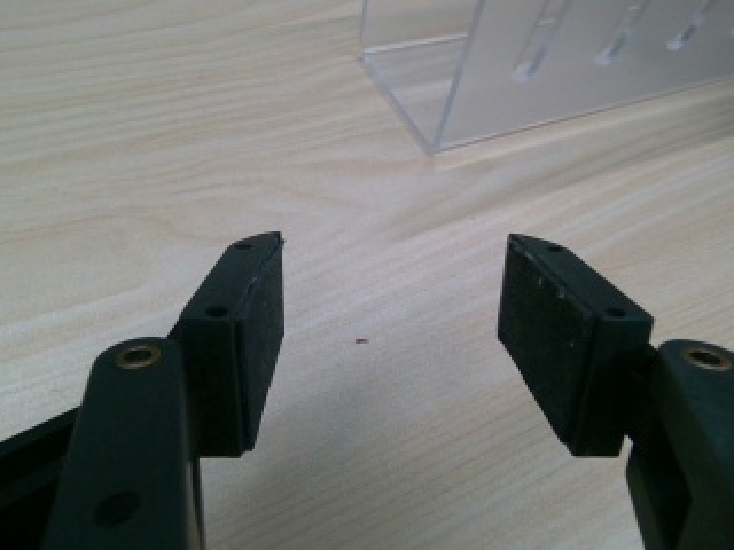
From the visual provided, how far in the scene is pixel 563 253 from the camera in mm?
97

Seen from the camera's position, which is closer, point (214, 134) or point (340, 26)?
point (214, 134)

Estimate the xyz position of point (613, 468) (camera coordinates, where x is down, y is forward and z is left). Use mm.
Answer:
(49, 127, -63)

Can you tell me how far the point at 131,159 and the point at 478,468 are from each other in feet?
0.469

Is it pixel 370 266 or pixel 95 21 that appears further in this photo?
pixel 95 21

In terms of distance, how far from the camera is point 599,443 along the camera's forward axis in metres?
0.082

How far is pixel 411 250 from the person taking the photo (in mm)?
160

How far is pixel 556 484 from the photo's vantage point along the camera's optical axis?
0.125 meters

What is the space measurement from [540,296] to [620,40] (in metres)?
0.139

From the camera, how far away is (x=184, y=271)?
144 mm

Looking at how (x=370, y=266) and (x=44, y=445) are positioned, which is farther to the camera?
(x=370, y=266)

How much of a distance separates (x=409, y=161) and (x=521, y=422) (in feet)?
0.323

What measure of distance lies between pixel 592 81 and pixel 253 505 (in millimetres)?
189

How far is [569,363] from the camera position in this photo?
0.081 m

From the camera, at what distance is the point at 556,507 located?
0.122 metres

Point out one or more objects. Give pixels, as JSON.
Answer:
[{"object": "clear rack", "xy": [611, 58]}]

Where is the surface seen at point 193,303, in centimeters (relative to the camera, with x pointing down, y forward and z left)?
(0.4, 7.8, 2.7)

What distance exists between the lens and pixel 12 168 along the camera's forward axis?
156mm
